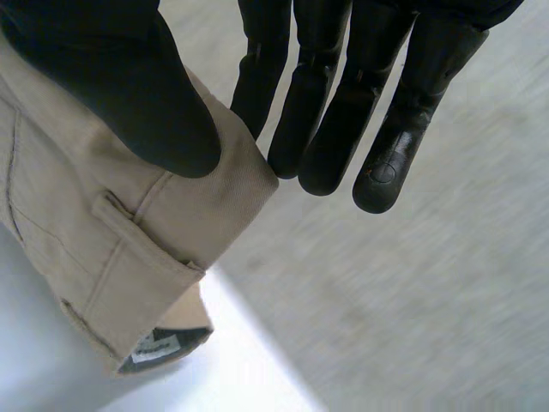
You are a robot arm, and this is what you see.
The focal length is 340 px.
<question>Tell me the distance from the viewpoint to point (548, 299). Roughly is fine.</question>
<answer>Roughly 509 millimetres from the viewpoint.</answer>
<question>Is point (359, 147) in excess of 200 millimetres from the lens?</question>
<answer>Yes</answer>
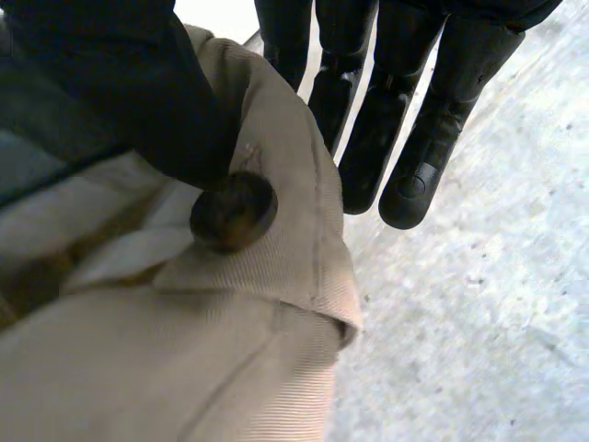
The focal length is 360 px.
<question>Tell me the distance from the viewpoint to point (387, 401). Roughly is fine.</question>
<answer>Roughly 562 millimetres from the viewpoint.</answer>
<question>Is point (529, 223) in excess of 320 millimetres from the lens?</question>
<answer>Yes</answer>
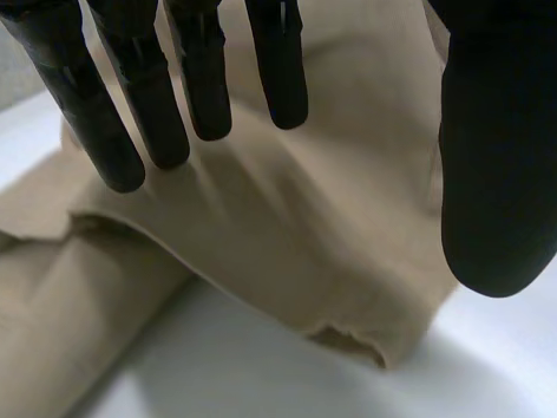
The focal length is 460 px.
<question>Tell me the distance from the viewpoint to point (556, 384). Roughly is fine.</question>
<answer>Roughly 247 millimetres from the viewpoint.</answer>
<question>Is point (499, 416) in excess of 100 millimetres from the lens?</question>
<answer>Yes</answer>
